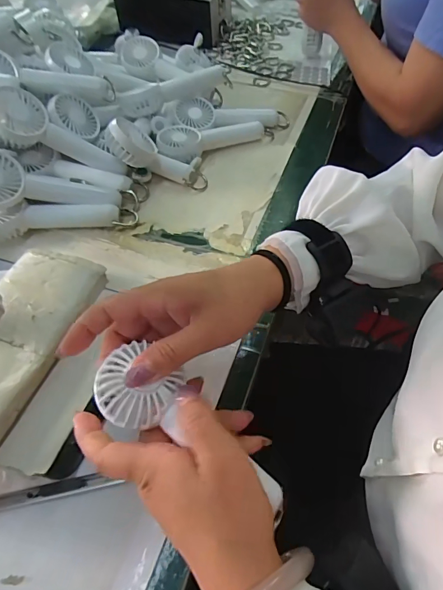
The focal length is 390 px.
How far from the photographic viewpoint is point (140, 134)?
18.94 inches

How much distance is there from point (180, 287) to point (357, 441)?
0.207 m

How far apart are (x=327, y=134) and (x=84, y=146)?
0.336 m

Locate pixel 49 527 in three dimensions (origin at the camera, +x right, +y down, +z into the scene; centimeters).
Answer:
(-11.5, 16.0, 29.6)

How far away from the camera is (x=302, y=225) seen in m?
0.314

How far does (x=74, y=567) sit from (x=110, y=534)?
2.7cm

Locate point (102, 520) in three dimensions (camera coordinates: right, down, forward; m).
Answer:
(-0.080, 0.157, 0.293)

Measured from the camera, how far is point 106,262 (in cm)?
43.0

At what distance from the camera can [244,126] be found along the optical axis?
0.536 m

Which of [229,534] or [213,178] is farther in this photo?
[213,178]

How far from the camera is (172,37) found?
2.398 feet

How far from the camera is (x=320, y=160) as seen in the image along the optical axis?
0.523 m

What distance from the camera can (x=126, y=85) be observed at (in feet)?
1.809

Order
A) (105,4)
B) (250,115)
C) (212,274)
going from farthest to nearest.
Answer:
(105,4) → (250,115) → (212,274)

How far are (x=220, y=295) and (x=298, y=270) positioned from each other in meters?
0.067

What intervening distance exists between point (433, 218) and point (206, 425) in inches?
9.93

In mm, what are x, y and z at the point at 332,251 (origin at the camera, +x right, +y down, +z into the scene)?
(90, -36, 299)

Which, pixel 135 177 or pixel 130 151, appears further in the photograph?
pixel 135 177

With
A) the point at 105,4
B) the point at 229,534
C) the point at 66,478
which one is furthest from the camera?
the point at 105,4

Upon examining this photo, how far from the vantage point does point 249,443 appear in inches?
10.85

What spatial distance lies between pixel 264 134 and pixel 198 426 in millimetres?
448

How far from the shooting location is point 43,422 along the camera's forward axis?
1.002 feet

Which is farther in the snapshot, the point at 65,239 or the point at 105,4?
the point at 105,4
